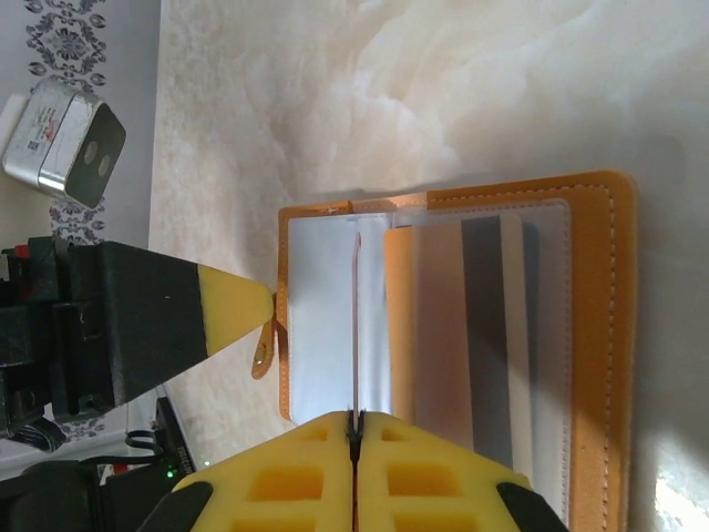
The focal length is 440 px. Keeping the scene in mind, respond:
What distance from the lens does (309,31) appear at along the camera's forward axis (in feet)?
0.640

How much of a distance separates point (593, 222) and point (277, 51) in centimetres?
18.6

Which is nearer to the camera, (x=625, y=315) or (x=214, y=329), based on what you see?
(x=625, y=315)

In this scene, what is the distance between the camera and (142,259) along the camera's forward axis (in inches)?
6.22

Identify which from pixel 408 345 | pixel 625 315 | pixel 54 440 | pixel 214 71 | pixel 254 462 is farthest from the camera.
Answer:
pixel 214 71

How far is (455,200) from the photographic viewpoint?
125mm

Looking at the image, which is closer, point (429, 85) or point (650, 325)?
point (650, 325)

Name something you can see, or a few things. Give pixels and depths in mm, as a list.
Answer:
- card holder [593, 333]: 94 mm

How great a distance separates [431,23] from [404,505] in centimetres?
13.6

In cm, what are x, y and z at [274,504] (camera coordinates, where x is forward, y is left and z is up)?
(5.8, 1.1, -3.1)

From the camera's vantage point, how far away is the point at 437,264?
4.91 inches

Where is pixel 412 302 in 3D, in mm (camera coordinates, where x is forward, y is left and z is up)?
(134, -18, -10)

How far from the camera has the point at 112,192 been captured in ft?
1.809

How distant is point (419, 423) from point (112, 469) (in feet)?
1.259

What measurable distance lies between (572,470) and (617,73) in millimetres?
88

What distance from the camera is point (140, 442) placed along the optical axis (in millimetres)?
435

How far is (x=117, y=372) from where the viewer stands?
6.06 inches

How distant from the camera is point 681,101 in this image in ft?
0.279
